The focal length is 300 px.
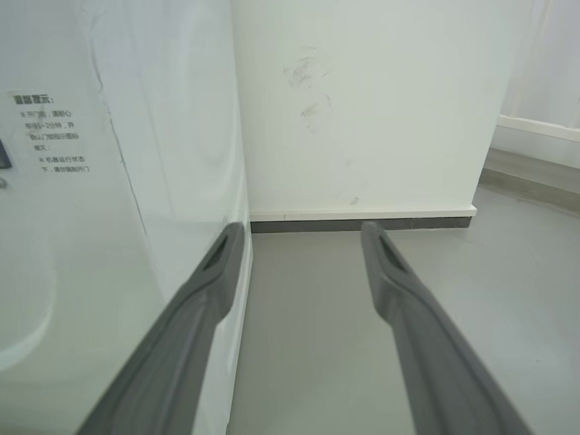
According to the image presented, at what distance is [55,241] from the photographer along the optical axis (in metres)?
0.214

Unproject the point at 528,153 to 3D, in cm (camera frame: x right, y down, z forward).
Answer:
(107.5, -28.7, 129.1)

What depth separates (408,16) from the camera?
25.68 inches

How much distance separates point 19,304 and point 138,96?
0.776ft

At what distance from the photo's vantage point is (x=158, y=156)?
0.236m

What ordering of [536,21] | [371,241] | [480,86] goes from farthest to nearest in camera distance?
[536,21] → [480,86] → [371,241]

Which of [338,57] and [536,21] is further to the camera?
[536,21]

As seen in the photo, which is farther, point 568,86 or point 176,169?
point 568,86

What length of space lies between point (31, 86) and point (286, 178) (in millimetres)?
705

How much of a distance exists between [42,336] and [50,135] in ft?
0.679

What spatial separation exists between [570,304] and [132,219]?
930 mm

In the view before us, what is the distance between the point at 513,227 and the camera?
939 millimetres

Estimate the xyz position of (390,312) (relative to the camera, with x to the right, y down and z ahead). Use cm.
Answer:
(2.9, 2.7, 8.5)

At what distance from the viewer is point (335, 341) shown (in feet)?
2.033

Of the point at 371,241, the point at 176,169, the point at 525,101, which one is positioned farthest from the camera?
the point at 525,101

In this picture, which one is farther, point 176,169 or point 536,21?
point 536,21

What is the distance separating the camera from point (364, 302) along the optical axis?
2.301 ft

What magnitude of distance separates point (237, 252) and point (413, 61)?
0.777m

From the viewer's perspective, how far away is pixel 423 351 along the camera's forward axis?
0.223 ft

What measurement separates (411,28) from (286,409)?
0.827m

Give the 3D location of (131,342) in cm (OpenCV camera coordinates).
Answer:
(-14.6, 11.5, 27.7)

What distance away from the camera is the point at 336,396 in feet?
1.721

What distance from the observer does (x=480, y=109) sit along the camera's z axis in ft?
2.488
